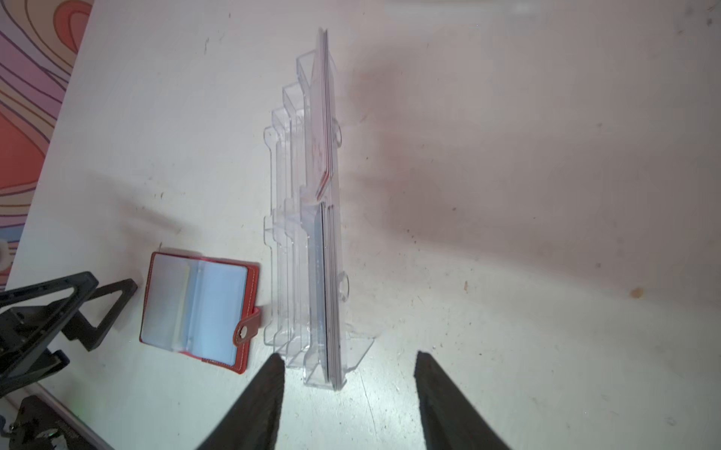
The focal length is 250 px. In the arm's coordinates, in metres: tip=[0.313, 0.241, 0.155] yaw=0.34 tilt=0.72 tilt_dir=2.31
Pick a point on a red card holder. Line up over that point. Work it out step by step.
Red card holder: pixel (195, 304)
Spot straight below the gripper: (394, 313)
Offset right in the image ~ -0.222 m
Offset up in the image ~ 0.002 m
Image right, in the arm's axes = (cos(yaw), sin(yaw)) = (cos(0.34), sin(0.34)) = (0.943, 0.333)
Image up, in the arm's axes = (-sin(yaw), cos(yaw)) = (-0.333, 0.943)
Move = offset right * image right + offset up * image up = -0.222 * (0.943, 0.333) + 0.002 * (-0.333, 0.943) = (-0.210, -0.072) m
Target = tip + move = (0.313, 0.241) + (-0.210, -0.072) = (0.103, 0.169) m
Distance to move = sqrt((-0.210)**2 + (-0.072)**2) = 0.222 m
Already lined up (within 0.02 m)? 0.222 >= 0.02, so no
